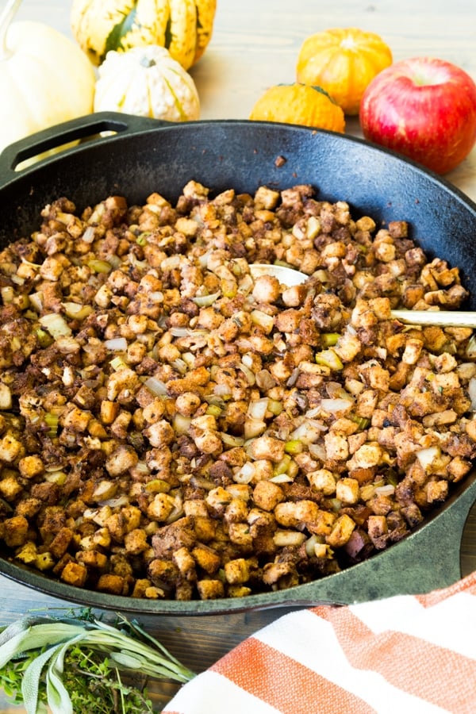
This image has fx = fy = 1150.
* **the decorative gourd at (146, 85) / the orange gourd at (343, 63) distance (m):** 0.150
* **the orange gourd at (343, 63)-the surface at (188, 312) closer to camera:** surface at (188, 312)
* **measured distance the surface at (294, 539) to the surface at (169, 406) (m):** 0.108
